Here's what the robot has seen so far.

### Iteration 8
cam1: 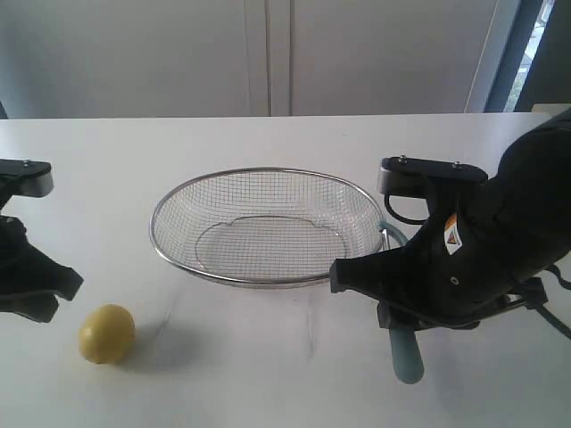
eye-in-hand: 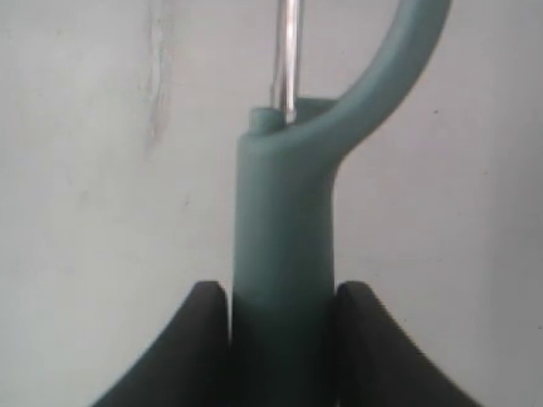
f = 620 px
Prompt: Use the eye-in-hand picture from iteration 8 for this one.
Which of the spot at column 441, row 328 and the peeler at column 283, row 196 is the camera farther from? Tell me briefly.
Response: Farther: the spot at column 441, row 328

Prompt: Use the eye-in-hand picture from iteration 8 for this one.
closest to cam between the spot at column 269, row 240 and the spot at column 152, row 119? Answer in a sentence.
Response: The closer one is the spot at column 269, row 240.


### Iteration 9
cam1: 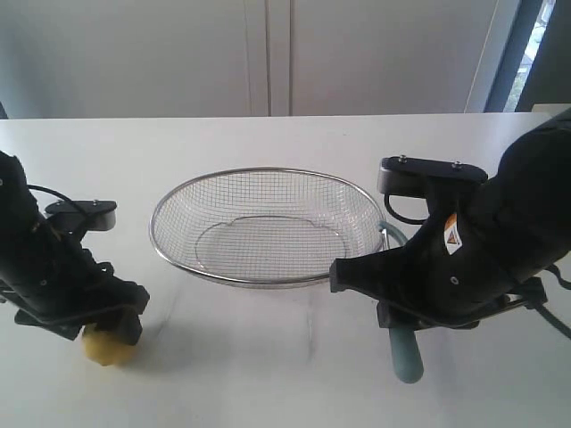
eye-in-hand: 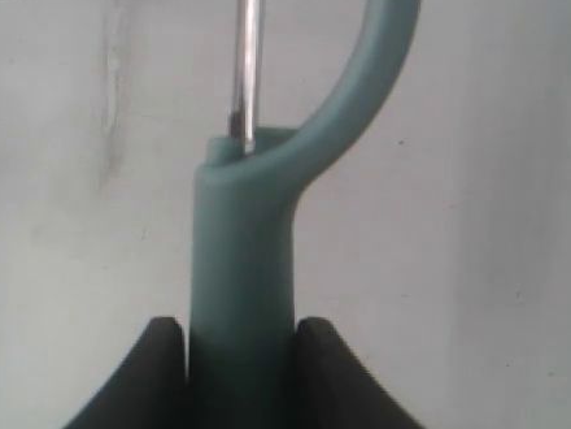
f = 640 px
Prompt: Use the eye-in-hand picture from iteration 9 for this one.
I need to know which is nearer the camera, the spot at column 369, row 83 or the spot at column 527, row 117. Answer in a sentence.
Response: The spot at column 369, row 83 is the nearer one.


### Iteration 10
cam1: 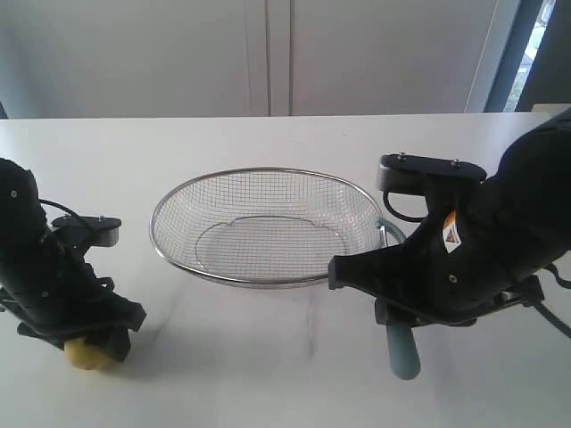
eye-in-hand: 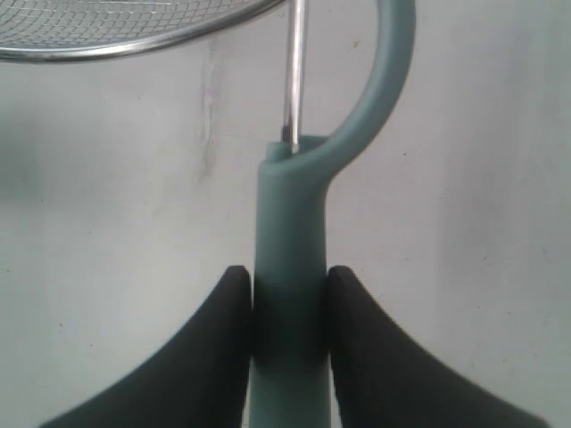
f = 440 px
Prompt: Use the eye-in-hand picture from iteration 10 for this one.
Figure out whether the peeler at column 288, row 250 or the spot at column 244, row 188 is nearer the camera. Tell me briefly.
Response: The peeler at column 288, row 250, I think.

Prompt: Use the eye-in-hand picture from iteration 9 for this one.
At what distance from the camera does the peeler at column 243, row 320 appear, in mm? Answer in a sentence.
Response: It's about 113 millimetres away.

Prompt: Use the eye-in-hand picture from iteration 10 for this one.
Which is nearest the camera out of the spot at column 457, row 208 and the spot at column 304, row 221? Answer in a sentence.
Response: The spot at column 304, row 221 is in front.

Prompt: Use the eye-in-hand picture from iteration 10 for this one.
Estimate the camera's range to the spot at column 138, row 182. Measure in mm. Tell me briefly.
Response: Close to 253 millimetres.

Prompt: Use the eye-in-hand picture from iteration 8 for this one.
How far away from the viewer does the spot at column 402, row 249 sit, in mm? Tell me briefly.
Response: Somewhere near 230 millimetres.

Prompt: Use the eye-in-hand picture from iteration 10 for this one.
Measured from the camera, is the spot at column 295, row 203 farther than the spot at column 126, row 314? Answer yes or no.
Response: No.

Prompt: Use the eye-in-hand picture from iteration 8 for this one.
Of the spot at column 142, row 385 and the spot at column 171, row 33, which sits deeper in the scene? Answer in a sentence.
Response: My answer is the spot at column 171, row 33.

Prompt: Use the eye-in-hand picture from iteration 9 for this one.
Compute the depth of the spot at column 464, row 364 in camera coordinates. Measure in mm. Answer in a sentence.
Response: Its depth is about 231 millimetres.

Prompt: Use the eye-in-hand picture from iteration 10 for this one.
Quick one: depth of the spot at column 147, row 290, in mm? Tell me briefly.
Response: Roughly 254 millimetres from the viewpoint.

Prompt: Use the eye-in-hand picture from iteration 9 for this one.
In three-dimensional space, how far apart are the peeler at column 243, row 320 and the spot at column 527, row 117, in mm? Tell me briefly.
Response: 151 millimetres or so.

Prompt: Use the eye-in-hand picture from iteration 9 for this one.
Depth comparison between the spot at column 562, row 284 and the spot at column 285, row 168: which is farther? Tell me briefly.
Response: Looks like the spot at column 562, row 284.

